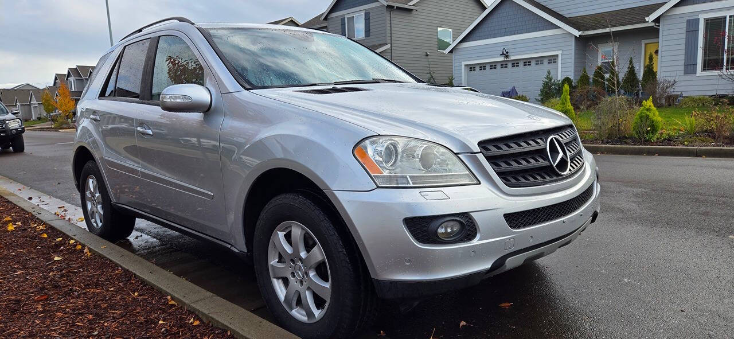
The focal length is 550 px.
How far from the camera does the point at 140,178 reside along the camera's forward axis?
13.4 feet

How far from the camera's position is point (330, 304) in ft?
8.57

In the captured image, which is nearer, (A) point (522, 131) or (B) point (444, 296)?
(A) point (522, 131)

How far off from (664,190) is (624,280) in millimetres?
3419

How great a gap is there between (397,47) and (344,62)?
25.1 meters

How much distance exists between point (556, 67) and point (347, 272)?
21223mm

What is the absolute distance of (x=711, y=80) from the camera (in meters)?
17.1

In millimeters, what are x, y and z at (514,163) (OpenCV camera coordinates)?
(713, -28, 2643)

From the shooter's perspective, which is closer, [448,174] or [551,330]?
[448,174]

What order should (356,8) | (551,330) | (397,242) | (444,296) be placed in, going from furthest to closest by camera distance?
(356,8), (444,296), (551,330), (397,242)

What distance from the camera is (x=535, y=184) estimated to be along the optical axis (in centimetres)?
267

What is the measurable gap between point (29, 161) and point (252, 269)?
1191cm

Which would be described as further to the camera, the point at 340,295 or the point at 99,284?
the point at 99,284

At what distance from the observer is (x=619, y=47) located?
20.3 metres

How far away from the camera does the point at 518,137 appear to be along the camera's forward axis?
2.74 metres

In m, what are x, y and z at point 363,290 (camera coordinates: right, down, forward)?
(-0.01, 0.56, 2.54)

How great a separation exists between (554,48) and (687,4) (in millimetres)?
5093

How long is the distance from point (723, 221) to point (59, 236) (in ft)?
19.7

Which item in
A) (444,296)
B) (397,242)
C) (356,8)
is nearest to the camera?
(397,242)

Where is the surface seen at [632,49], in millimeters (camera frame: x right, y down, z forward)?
(9636, -4355, 19875)

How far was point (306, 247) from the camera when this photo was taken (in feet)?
9.02

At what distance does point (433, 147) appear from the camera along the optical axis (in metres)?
2.49

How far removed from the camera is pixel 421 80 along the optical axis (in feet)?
14.9
